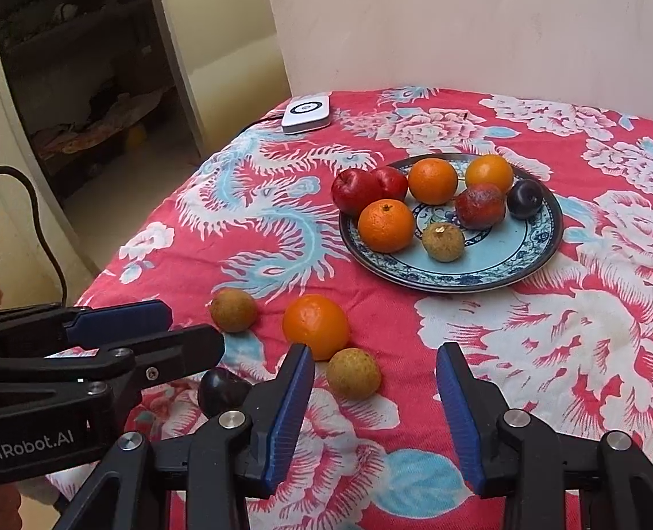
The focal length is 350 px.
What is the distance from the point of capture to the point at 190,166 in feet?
6.147

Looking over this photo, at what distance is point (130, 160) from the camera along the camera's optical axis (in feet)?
7.592

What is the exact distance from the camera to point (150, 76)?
2427 millimetres

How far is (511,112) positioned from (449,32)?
135mm

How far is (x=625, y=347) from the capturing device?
0.424 feet

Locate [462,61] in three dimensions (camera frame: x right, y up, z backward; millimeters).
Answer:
(169, 270, -382)

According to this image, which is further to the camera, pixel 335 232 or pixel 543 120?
pixel 543 120

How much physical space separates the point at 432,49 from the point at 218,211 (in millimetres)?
340

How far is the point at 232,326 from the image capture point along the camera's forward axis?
0.631ft

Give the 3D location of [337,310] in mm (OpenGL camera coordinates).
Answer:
(5, -22, -170)

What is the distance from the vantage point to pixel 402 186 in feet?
0.759

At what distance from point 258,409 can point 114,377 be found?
5.0cm

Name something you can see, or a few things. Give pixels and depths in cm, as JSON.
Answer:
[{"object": "small brown fruit", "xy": [354, 372], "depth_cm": 14.7}, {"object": "plate", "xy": [543, 248], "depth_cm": 17.9}, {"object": "loose orange", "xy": [316, 326], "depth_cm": 16.3}, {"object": "plum", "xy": [221, 390], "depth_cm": 14.8}]

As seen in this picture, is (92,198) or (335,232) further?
(92,198)

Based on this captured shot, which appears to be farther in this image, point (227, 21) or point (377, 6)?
point (227, 21)

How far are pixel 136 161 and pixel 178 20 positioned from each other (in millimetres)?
1368

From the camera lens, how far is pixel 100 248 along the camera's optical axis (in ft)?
4.969

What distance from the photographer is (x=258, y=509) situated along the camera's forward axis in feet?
0.407
